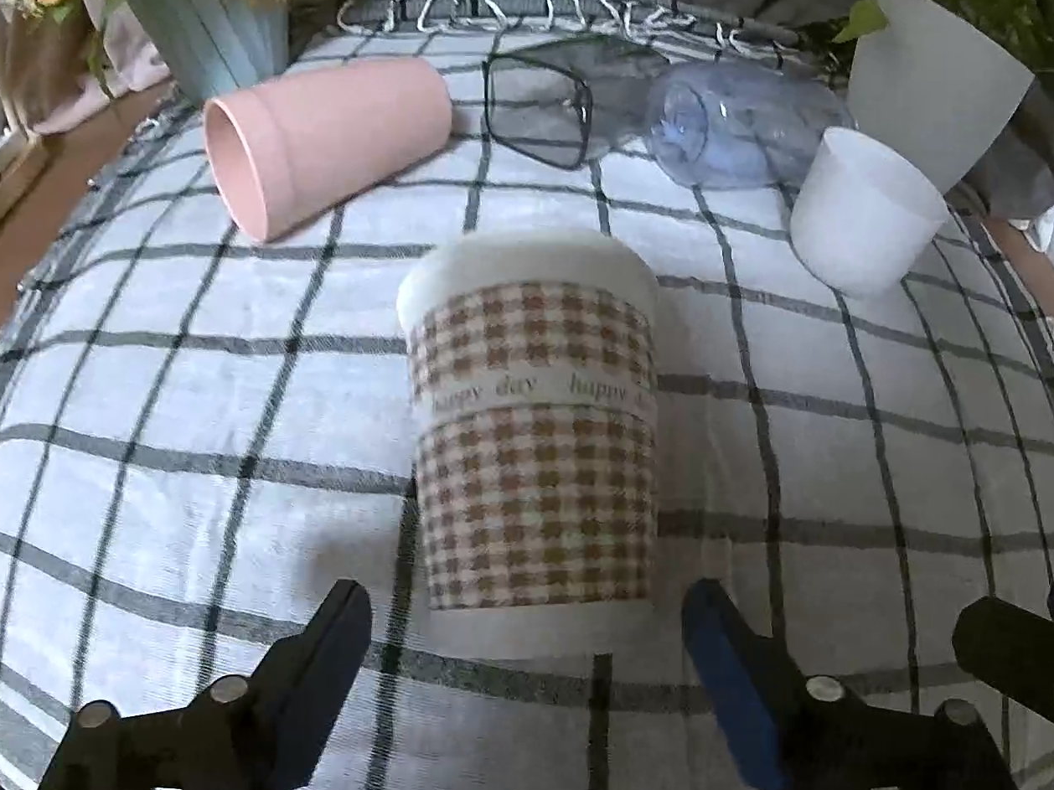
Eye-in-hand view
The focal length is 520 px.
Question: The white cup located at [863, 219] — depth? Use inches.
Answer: 6.5 in.

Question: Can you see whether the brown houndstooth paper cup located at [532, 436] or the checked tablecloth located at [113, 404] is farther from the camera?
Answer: The checked tablecloth.

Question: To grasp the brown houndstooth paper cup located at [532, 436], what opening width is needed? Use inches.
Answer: 2.1 in.

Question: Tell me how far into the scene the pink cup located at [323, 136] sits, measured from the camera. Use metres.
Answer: 0.168 m.

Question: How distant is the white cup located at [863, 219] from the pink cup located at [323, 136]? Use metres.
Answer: 0.224 m.

